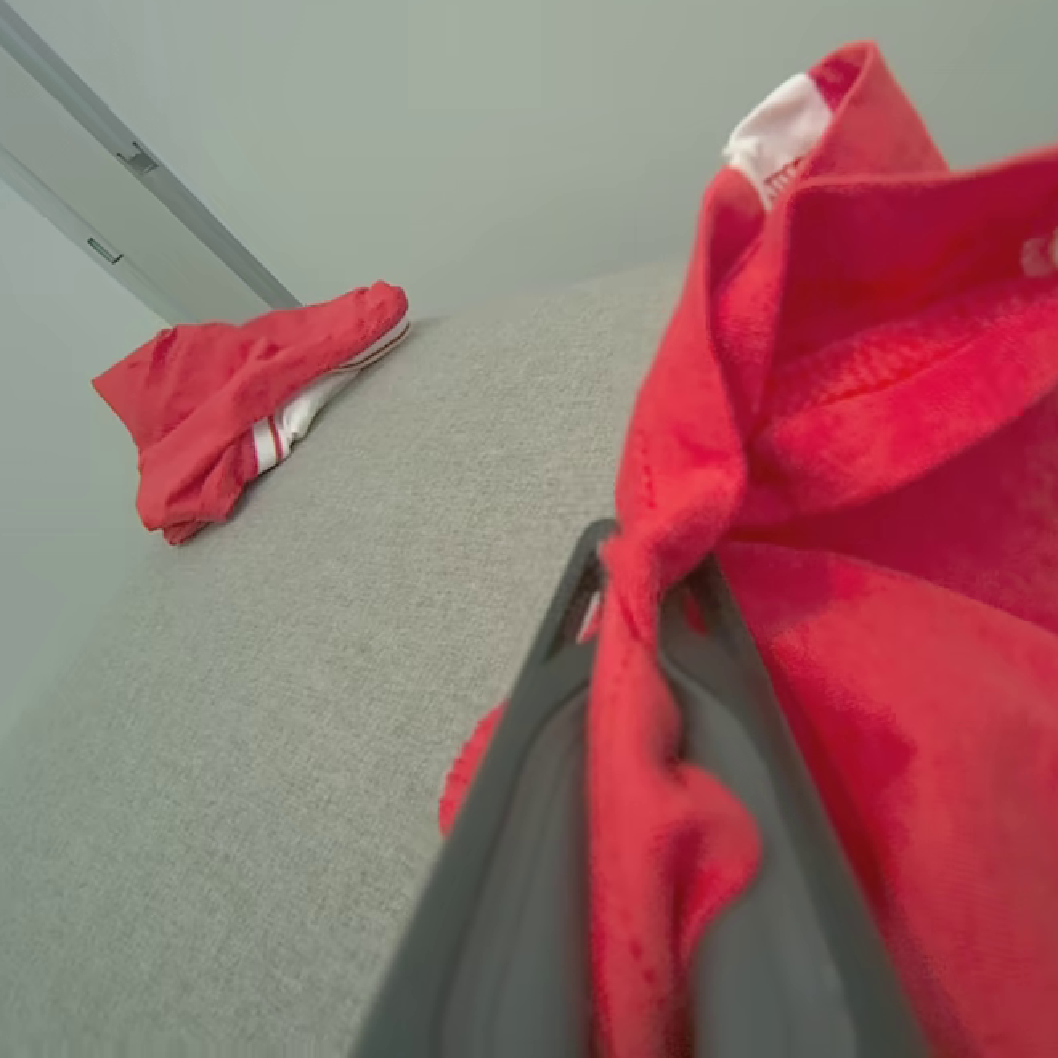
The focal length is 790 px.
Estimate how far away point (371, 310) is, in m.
0.499
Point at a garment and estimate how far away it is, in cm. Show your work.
Pixel: (217, 394)
Edge pixels: (138, 464), (389, 285)
Size in the image = √((389 − 138)² + (464 − 285)²) = 308 px
Physical size ≈ 19.2 cm
Depth = focal length × physical size ÷ size in the image = 790 × 19.2 ÷ 308 = 49.2 cm
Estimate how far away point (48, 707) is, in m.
0.444
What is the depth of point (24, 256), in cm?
84.9
